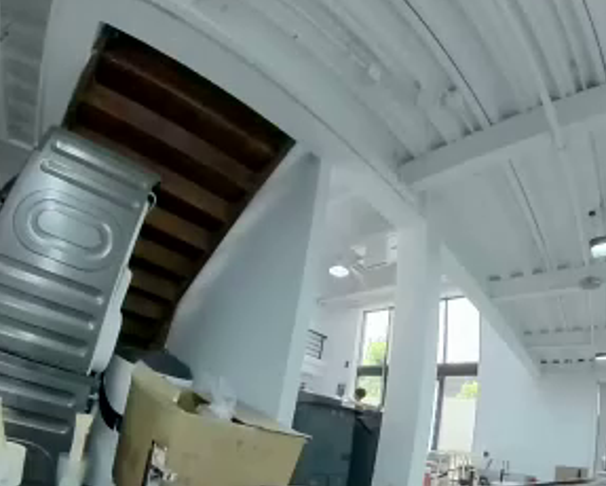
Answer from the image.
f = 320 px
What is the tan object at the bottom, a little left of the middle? An open cardboard box
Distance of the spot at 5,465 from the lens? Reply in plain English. The spot at 5,465 has a depth from the camera of 0.38 meters.
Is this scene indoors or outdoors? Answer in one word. Indoors
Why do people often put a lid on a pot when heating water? A lid traps heat and steam, so the water boils sooner.
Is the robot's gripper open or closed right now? I can't tell for sure, because the gripper isn't clearly visible in this picture.
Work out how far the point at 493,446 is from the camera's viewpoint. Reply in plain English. The point at 493,446 appears at a camera distance of 4.54 meters.
